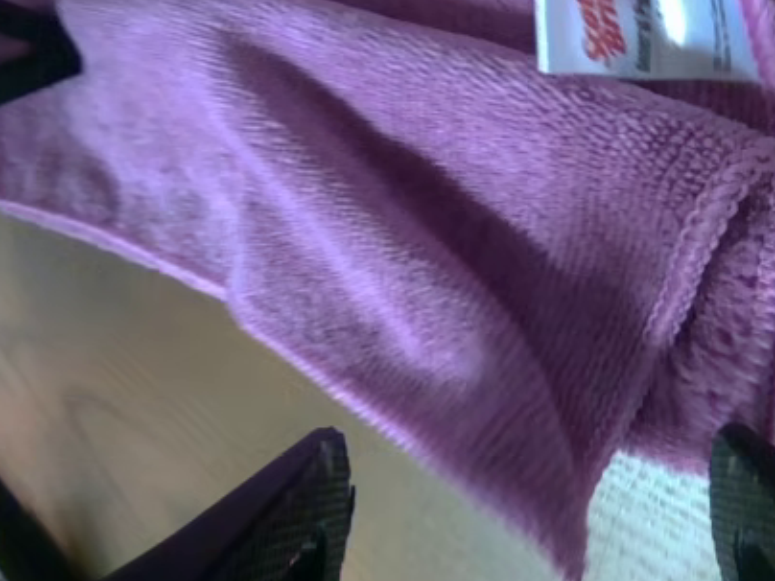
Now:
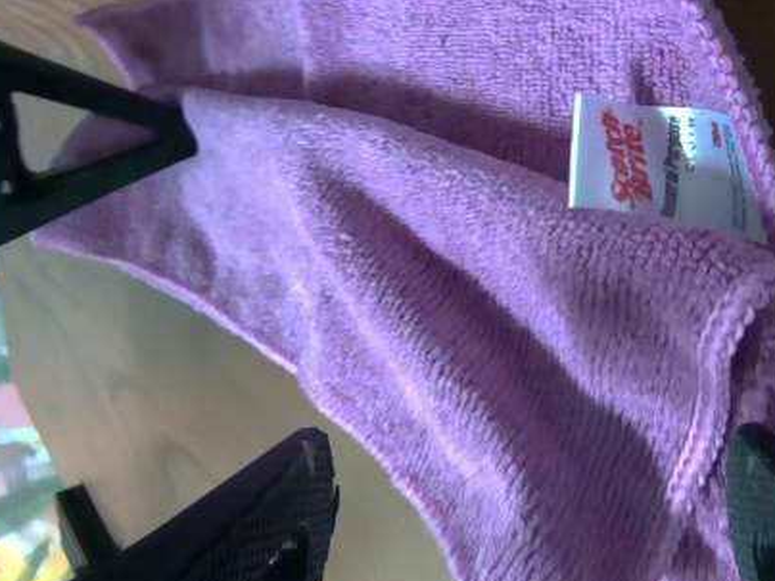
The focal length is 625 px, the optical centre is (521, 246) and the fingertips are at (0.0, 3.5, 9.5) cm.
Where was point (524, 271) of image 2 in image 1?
[495, 152]
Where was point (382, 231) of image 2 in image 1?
[320, 118]
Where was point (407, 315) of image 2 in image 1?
[357, 206]
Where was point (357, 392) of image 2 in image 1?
[285, 302]
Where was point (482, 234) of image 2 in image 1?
[443, 117]
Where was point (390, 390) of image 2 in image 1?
[329, 295]
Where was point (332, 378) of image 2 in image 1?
[256, 291]
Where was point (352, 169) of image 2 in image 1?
[279, 44]
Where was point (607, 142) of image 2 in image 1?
out of view
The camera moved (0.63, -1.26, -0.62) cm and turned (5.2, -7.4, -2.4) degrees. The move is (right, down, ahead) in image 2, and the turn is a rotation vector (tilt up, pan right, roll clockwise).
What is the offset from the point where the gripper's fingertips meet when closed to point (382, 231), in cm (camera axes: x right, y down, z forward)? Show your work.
In image 1: (320, 118)
Lens distortion: small
Without the rotation = (320, 118) rotated by (-5.2, 7.4, 2.4) degrees = (412, 173)
Parallax in y = 173 − 231 = -58 px
Pixels from centre = 173 − 246 = -73 px
Depth = (focal length × move down − pixels from centre × move ahead) / parallax = (625 × (-1.26) − (-73) × (-0.62)) / (-58) = (-787.5 − 45.26) / (-58) = -832.76 / (-58) = 14.4 cm
Right of the camera = (x − centre x) × depth / focal length = (382 − 521) × 14.4 / 625 = -3.2 cm
Down from the camera = (y − centre y) × depth / focal length = (231 − 246) × 14.4 / 625 = -0.3 cm
From the fingertips = (right, down, depth) − fingertips = (-3.2, -0.3, 14.4) − (0.0, 3.5, 9.5) = (-3.2, -3.8, 4.9) cm
Is that point where the fingertips would close? no
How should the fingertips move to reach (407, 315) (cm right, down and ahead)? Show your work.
In image 1: (357, 206)
Lens distortion: small
Without the rotation = (357, 206) rotated by (-5.2, 7.4, 2.4) degrees = (442, 258)
Parallax in y = 258 − 315 = -57 px
Pixels from centre = 258 − 246 = 12 px
Depth = (focal length × move down − pixels from centre × move ahead) / parallax = (625 × (-1.26) − 12 × (-0.62)) / (-57) = (-787.5 − (-7.44)) / (-57) = -780.06 / (-57) = 13.7 cm
Right of the camera = (x − centre x) × depth / focal length = (407 − 521) × 13.7 / 625 = -2.5 cm
Down from the camera = (y − centre y) × depth / focal length = (315 − 246) × 13.7 / 625 = 1.5 cm
From the fingertips = (right, down, depth) − fingertips = (-2.5, 1.5, 13.7) − (0.0, 3.5, 9.5) = (-2.5, -2.0, 4.2) cm
Is that point where the fingertips would close? no
